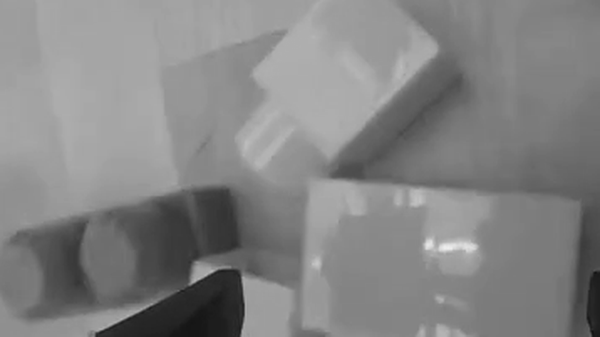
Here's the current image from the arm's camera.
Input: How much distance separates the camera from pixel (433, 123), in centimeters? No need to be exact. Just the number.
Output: 15
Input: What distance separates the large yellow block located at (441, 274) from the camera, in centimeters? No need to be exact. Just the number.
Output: 12
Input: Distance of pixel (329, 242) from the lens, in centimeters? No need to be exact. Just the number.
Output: 13
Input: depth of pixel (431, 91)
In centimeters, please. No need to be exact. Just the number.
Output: 14
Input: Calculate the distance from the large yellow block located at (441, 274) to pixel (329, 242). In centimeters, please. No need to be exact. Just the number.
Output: 3
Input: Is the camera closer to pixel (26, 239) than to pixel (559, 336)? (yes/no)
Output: No.
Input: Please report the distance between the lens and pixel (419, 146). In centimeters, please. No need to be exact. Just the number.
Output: 15
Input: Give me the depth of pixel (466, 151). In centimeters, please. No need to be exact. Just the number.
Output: 15
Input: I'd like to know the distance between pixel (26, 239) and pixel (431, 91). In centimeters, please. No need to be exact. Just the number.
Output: 12
